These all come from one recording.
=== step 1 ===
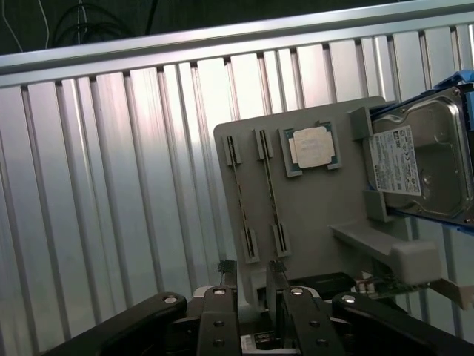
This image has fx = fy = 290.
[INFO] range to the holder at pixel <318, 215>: 34 cm.
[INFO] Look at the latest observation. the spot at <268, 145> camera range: 32 cm.
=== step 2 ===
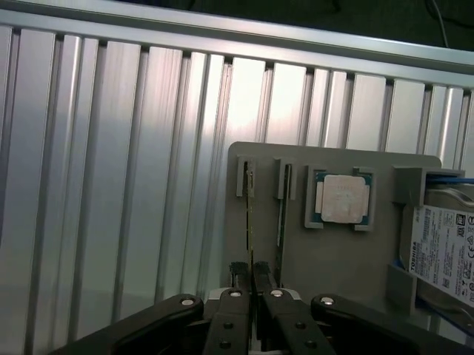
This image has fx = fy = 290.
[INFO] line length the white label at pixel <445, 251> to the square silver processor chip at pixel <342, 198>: 9 cm.
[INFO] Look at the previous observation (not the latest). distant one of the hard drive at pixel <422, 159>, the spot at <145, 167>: The spot at <145, 167>.
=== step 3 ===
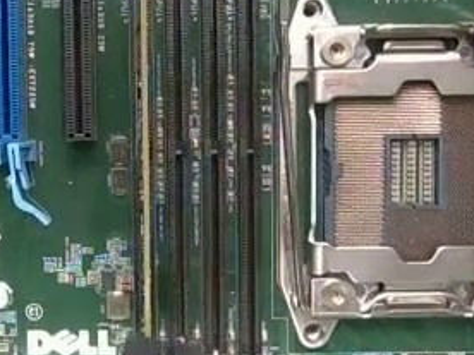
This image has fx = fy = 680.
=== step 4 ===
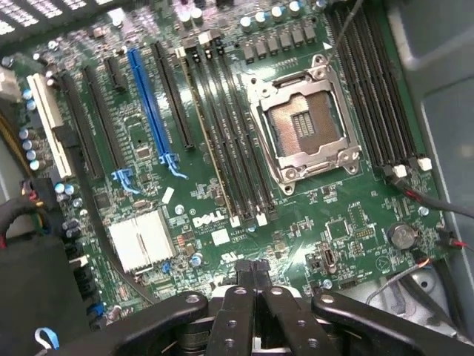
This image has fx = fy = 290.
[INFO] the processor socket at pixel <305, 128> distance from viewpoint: 24 cm.
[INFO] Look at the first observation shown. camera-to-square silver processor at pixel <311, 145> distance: 33 cm.
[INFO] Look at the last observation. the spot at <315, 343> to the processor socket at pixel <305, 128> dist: 19 cm.
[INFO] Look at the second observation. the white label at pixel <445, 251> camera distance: 22 cm.
